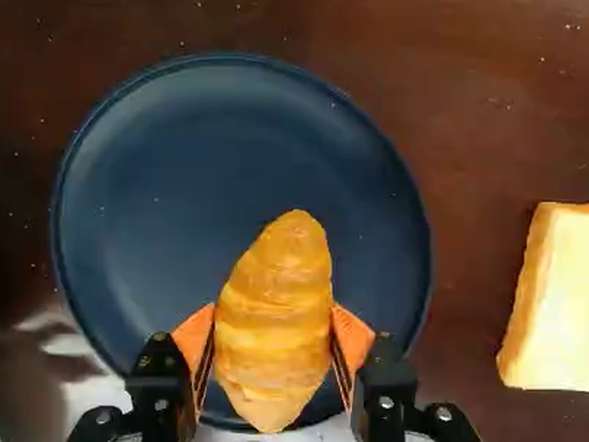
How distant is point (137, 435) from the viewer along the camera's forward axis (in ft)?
0.348

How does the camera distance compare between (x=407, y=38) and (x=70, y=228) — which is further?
(x=70, y=228)

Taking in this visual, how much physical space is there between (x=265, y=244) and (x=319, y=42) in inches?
4.80

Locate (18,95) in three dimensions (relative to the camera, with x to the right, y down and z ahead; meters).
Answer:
(-0.190, -0.087, 0.235)

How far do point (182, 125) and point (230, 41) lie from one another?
5.6 cm

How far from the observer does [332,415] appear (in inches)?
9.29

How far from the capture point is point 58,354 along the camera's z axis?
27.4 cm

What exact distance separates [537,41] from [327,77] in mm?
107

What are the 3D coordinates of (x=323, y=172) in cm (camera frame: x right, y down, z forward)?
(1.6, -2.9, 21.5)

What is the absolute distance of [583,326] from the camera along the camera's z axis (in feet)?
0.659

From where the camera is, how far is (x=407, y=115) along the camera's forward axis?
0.210 metres

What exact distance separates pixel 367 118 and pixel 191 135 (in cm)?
10.6

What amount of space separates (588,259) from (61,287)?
333mm

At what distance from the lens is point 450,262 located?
8.74 inches

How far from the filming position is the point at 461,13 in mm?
198

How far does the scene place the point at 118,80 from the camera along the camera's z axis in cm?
22.5

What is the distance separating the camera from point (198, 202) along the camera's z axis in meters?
0.229

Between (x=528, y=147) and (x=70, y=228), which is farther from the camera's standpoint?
(x=70, y=228)

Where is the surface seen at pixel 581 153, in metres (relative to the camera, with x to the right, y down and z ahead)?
(0.155, -0.036, 0.203)

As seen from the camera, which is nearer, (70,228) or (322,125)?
(322,125)

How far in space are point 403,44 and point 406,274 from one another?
12.9 cm
